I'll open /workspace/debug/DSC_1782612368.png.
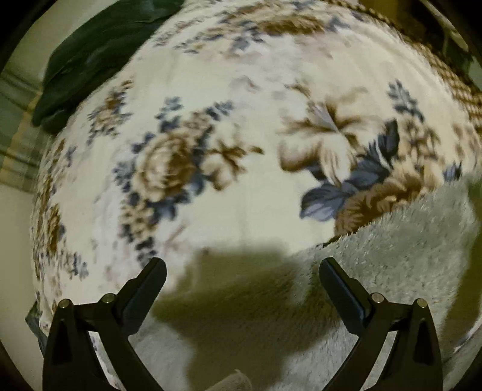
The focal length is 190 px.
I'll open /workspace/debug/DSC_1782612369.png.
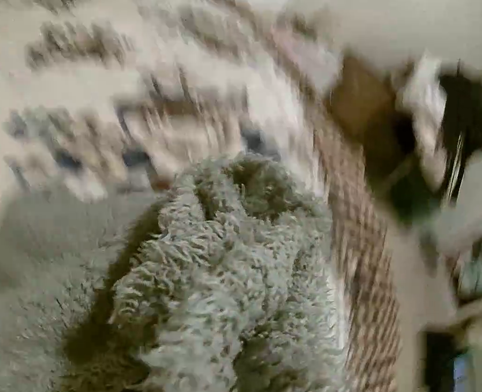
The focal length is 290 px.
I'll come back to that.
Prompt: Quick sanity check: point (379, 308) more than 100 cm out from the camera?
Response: No.

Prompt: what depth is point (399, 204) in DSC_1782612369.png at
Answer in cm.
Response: Approx. 198.7 cm.

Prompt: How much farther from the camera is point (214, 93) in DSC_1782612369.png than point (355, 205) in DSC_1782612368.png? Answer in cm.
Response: 35.7 cm.

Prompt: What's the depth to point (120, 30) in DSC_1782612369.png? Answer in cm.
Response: Approx. 49.8 cm.

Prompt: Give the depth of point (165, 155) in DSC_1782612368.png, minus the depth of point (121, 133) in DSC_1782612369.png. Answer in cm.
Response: -11.9 cm.

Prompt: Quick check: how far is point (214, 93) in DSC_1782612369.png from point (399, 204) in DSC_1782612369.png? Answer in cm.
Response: Approx. 196.7 cm.

